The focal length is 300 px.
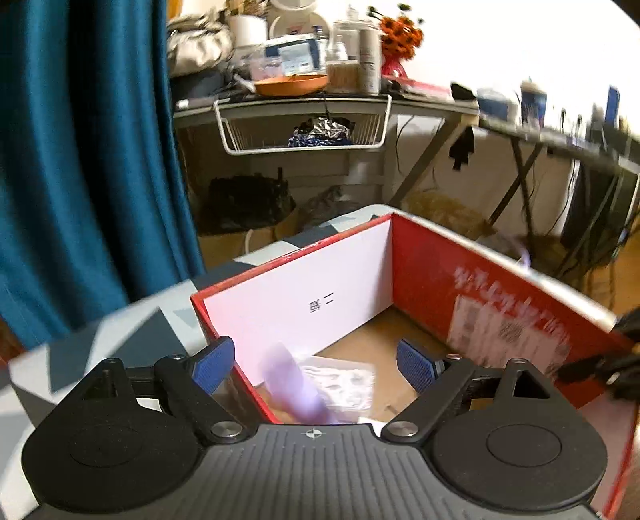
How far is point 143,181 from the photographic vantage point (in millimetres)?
373

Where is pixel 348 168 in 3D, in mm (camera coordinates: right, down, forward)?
(133, -407, 1134)

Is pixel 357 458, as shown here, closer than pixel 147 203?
Yes

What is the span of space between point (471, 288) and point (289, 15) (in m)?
0.980

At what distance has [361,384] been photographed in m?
0.252

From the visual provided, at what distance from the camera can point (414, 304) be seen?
325mm

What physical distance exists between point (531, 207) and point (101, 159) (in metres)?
1.747

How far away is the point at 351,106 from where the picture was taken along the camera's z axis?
0.541 metres

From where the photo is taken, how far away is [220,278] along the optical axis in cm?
44.1

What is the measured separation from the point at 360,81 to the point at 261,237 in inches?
19.80

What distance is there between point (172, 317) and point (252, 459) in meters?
0.364

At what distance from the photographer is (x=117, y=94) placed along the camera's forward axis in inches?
11.06

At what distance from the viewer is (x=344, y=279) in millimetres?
290

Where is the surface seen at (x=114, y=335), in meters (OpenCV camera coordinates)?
(-0.270, 0.086, 0.334)

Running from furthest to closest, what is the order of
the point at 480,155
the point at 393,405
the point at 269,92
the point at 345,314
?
the point at 480,155
the point at 269,92
the point at 345,314
the point at 393,405

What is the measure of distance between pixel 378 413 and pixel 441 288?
0.137 m

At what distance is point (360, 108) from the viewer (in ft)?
1.786

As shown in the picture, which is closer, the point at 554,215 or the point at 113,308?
the point at 113,308

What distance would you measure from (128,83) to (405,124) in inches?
39.92

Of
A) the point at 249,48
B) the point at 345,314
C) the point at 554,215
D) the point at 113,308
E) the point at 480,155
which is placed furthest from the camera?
the point at 554,215

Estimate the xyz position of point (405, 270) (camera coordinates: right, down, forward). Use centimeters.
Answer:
(10.0, -0.1, 31.9)

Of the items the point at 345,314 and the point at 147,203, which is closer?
the point at 345,314

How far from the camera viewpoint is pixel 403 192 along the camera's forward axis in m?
0.982
